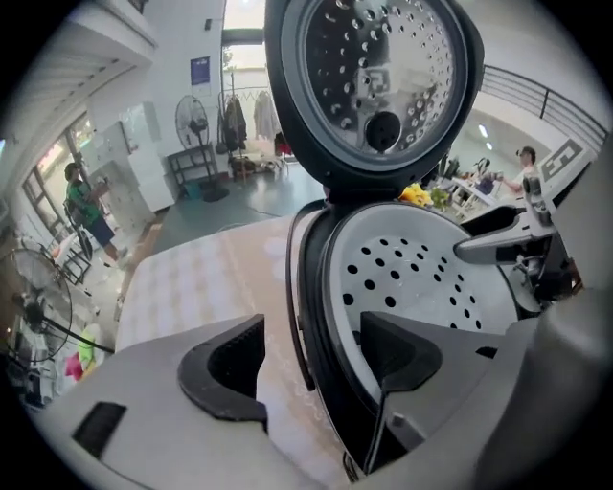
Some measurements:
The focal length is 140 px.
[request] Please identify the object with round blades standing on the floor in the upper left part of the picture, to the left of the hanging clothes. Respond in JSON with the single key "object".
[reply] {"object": "standing fan"}
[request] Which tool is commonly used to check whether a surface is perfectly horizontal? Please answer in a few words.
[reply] A spirit level
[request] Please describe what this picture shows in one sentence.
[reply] A wide-angle view past the jaws of a gripper shows an open cooker with a perforated white insert on a cloth-covered table, in a bright room with fans, hanging clothes and people in the background.
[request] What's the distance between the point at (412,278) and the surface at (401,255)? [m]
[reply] 0.031 metres
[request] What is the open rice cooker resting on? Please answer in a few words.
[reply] A table with a checked cloth
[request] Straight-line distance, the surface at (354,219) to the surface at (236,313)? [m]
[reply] 0.269 metres
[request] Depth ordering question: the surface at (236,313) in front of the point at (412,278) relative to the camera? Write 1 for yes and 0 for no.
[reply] 0
